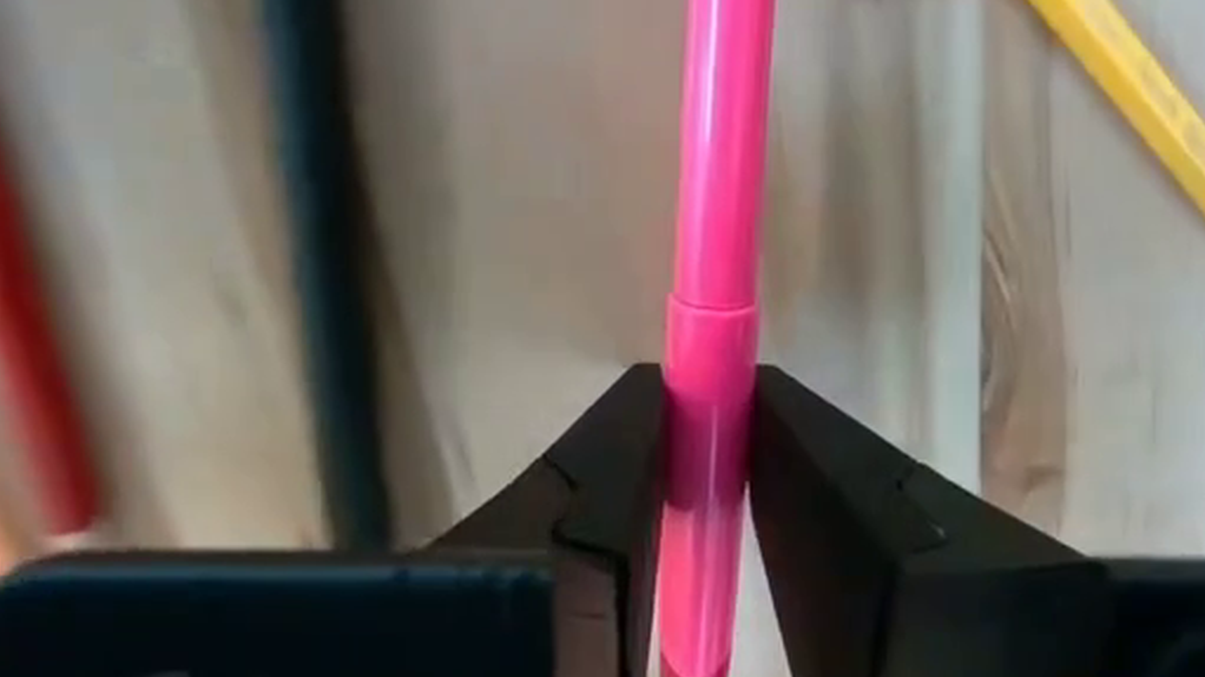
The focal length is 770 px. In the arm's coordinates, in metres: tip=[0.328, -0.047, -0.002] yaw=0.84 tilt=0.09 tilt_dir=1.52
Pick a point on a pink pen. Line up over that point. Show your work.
Pink pen: pixel (701, 288)
Spot straight below the gripper: (717, 403)
Gap right in the image: about -0.004 m
Gap up in the image: about 0.021 m
Image right, in the arm's axes = (cos(yaw), sin(yaw)) = (cos(0.84), sin(0.84)) = (0.667, 0.745)
Image up, in the arm's axes = (-sin(yaw), cos(yaw)) = (-0.745, 0.667)
Move = gap right * image right + gap up * image up = -0.004 * (0.667, 0.745) + 0.021 * (-0.745, 0.667) = (-0.018, 0.011) m
Goal = tip + move = (0.328, -0.047) + (-0.018, 0.011) = (0.310, -0.036) m
Distance to move = sqrt((-0.018)^2 + 0.011^2) = 0.021 m
Lined up already (within 0.02 m)? 0.021 >= 0.02, so no
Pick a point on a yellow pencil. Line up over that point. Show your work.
Yellow pencil: pixel (1151, 100)
Spot straight below the gripper: (717, 403)
Gap right in the image: about 0.064 m
Gap up in the image: about 0.041 m
Image right, in the arm's axes = (cos(yaw), sin(yaw)) = (cos(0.84), sin(0.84)) = (0.667, 0.745)
Image up, in the arm's axes = (-sin(yaw), cos(yaw)) = (-0.745, 0.667)
Move = gap right * image right + gap up * image up = 0.064 * (0.667, 0.745) + 0.041 * (-0.745, 0.667) = (0.012, 0.075) m
Goal = tip + move = (0.328, -0.047) + (0.012, 0.075) = (0.340, 0.028) m
Distance to move = sqrt(0.012^2 + 0.075^2) = 0.076 m
Lined up already (within 0.02 m)? 0.076 >= 0.02, so no
